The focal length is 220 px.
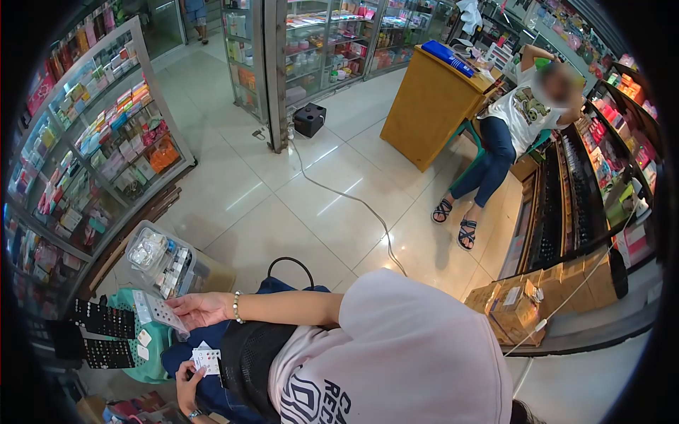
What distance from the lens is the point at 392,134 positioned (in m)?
1.372

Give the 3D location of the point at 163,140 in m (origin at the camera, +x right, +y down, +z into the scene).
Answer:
(-1.143, -0.483, 1.008)

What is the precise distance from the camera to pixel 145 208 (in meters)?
0.957

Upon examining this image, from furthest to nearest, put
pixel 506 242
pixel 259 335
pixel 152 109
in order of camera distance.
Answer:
1. pixel 506 242
2. pixel 152 109
3. pixel 259 335

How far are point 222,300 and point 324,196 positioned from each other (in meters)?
0.919

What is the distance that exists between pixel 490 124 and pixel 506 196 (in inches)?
32.92

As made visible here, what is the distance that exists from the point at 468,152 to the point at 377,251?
4.297ft

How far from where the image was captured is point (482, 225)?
129.2 centimetres

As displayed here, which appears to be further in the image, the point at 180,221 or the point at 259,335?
the point at 180,221

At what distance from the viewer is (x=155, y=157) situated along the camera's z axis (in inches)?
35.50

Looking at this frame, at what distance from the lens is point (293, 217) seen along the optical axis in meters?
1.118

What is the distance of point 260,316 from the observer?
338 millimetres

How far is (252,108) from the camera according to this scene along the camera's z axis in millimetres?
1370

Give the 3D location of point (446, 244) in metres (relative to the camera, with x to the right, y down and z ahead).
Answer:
(0.647, 0.179, 1.192)

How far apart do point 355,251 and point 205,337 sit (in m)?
0.810

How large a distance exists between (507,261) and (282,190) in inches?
61.25

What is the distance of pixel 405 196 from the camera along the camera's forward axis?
1291 millimetres

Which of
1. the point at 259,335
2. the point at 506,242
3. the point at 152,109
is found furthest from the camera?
the point at 506,242

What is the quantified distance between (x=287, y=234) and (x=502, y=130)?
1260 millimetres

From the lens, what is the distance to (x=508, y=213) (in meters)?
1.375

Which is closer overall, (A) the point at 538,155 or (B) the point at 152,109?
(B) the point at 152,109

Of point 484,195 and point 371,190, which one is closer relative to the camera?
point 484,195

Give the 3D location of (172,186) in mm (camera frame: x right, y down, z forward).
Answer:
(-1061, -185, 1077)
